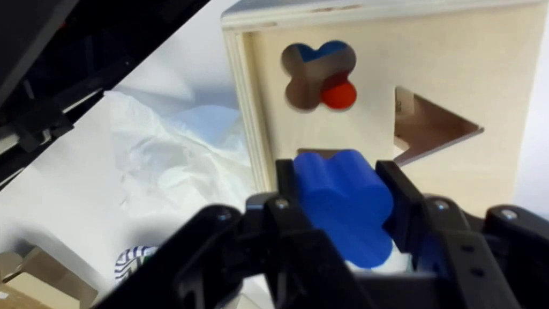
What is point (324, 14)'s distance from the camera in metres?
0.182

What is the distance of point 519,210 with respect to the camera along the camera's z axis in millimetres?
124

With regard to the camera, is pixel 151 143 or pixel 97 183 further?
pixel 97 183

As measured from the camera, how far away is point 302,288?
0.085 meters

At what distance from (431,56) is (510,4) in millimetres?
36

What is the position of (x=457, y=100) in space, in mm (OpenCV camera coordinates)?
(89, -27, 194)

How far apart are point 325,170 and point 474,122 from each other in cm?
9.2

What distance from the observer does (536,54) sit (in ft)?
0.567

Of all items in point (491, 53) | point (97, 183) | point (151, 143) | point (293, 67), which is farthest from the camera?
point (97, 183)

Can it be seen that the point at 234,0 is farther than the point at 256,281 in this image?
No

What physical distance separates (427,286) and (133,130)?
0.387 meters

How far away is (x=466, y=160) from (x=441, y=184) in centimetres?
2.0

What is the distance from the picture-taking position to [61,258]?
60.1cm

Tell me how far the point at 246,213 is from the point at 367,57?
4.25 inches

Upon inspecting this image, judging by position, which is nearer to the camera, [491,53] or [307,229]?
[307,229]

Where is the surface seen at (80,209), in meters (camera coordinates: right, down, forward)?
(-0.262, 0.074, 0.525)

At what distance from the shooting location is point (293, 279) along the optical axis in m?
0.092

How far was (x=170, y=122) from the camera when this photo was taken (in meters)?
0.363

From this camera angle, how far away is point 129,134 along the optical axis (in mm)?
430

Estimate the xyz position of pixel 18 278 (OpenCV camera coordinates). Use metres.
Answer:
(-0.361, 0.174, 0.550)

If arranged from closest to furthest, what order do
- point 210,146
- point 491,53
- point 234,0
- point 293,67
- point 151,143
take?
point 491,53, point 293,67, point 234,0, point 210,146, point 151,143

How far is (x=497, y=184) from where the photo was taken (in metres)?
0.217

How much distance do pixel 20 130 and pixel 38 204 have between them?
0.871 feet
